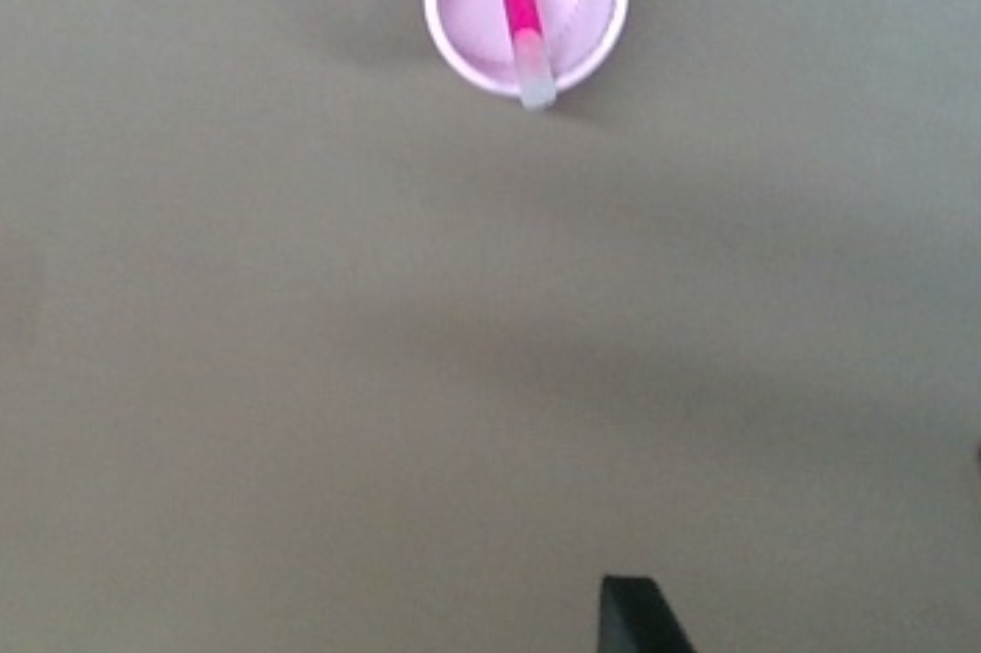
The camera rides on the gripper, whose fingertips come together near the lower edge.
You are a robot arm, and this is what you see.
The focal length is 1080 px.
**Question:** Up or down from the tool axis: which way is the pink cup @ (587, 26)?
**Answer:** To aim directly at the pink cup @ (587, 26), the end effector must shift, in its own frame, up.

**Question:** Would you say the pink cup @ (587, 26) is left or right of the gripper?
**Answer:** Right, no doubt.

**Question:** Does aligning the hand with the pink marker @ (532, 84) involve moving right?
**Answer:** yes

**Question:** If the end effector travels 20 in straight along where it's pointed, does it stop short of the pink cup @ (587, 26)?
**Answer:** no

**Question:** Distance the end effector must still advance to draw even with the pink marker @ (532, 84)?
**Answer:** Estimated 0.330 m.

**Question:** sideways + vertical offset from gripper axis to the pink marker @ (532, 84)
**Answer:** Move the gripper 0.094 m right and 0.101 m up.

